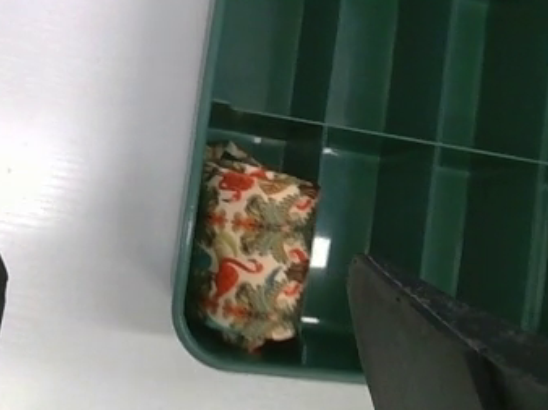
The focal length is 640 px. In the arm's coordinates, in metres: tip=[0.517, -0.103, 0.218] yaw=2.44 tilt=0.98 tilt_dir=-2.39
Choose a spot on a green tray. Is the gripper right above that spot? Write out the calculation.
Green tray: at (482, 72)
Where the gripper would land: (128, 253)
Error right in the image ≈ 0.214 m
Error up in the image ≈ 0.108 m
Image right, in the arm's axes = (cos(yaw), sin(yaw)) = (cos(2.44), sin(2.44)) = (-0.764, 0.645)
Image up, in the arm's axes = (-sin(yaw), cos(yaw)) = (-0.645, -0.764)
Move = error right * image right + error up * image up = 0.214 * (-0.764, 0.645) + 0.108 * (-0.645, -0.764) = (-0.233, 0.056) m
Goal = tip + move = (0.517, -0.103) + (-0.233, 0.056) = (0.284, -0.047) m
Length of the move = sqrt((-0.233)^2 + 0.056^2) = 0.240 m
Lined up (within 0.02 m)? 0.240 >= 0.02, so no
